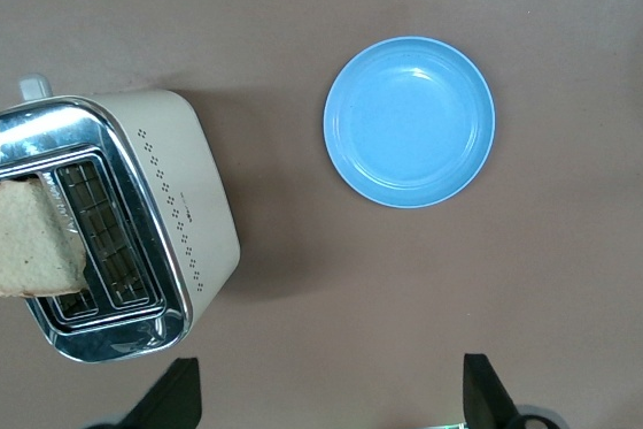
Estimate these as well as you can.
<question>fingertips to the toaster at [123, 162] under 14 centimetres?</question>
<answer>No.</answer>
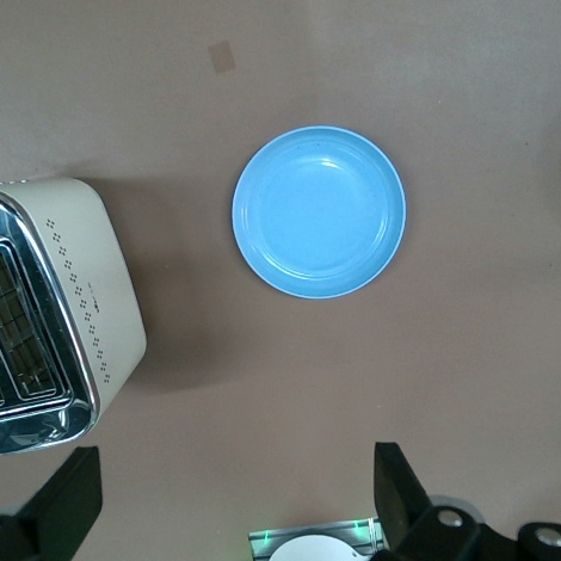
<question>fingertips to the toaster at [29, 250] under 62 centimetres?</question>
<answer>Yes.</answer>
